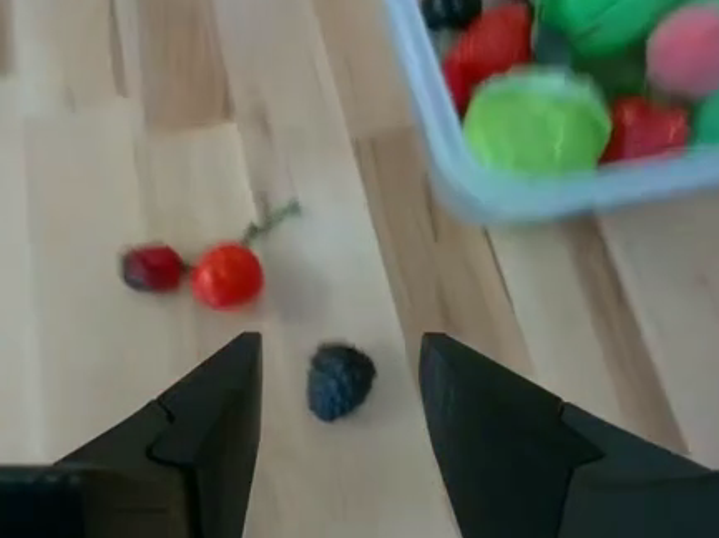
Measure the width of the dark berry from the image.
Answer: 0.021 meters
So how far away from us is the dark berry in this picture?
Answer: 0.175 meters
